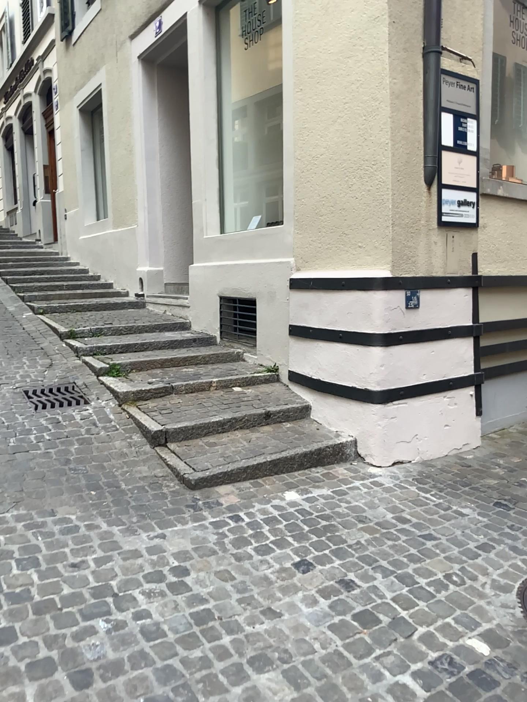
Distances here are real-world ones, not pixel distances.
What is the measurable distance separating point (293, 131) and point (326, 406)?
2074 millimetres

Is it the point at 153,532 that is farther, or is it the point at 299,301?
the point at 299,301

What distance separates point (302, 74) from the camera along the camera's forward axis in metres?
4.23

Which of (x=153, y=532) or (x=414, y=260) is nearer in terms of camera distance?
(x=153, y=532)

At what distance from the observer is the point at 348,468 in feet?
11.7

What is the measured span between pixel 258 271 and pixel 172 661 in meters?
3.42

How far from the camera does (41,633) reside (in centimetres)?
194

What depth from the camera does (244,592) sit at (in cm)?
231

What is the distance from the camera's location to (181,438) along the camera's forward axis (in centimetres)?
366

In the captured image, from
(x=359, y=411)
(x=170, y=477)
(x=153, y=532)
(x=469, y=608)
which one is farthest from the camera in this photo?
(x=359, y=411)

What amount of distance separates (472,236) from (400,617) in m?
2.81

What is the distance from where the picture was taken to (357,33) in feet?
12.1

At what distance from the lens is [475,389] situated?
4281 mm

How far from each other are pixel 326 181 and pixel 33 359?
2769 mm

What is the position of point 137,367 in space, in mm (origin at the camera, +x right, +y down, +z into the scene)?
(-1004, 194, 4676)

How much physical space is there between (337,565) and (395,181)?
2.31m

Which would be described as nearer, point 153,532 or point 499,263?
point 153,532

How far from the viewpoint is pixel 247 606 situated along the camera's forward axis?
2221 millimetres

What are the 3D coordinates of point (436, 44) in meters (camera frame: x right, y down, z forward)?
(1.14, -1.96, 3.82)

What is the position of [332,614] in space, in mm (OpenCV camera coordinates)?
(265, 1030, 2213)

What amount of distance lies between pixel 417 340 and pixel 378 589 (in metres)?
1.85

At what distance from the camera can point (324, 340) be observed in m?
4.00

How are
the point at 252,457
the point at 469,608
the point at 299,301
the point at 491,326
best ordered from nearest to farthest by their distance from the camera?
the point at 469,608, the point at 252,457, the point at 299,301, the point at 491,326
